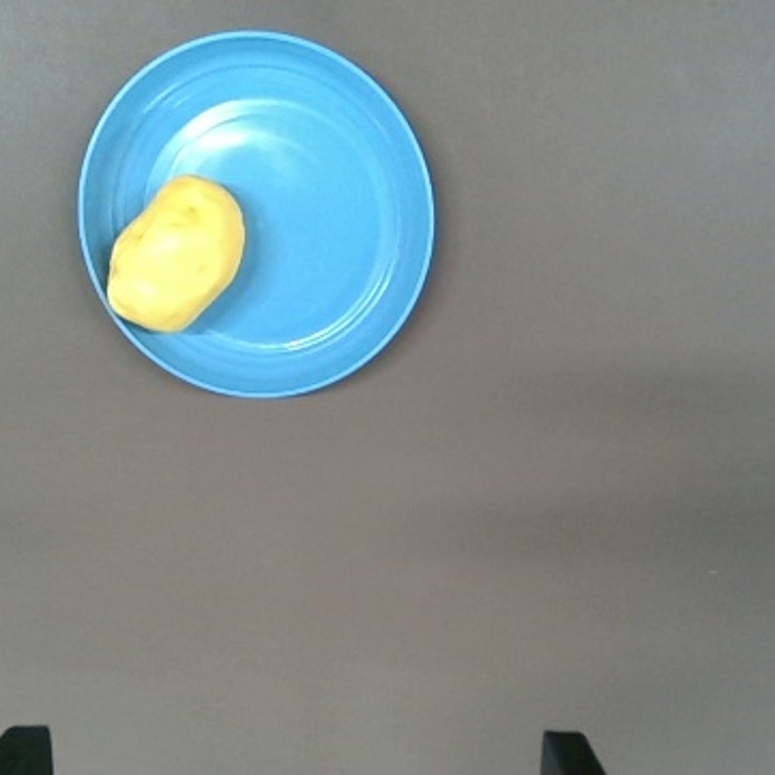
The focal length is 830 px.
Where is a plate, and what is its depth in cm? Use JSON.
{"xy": [260, 112], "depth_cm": 46.7}
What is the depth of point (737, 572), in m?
0.552
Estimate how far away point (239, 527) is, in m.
0.542
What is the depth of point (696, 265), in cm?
49.4
